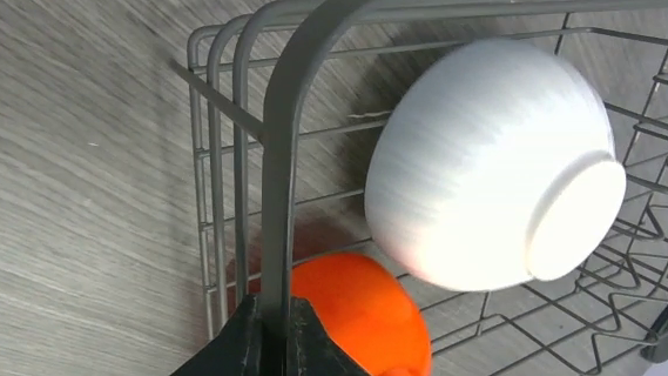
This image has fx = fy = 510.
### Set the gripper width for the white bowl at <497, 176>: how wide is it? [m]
Approximately 0.101 meters.

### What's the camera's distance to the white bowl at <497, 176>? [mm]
Looks like 185 millimeters.

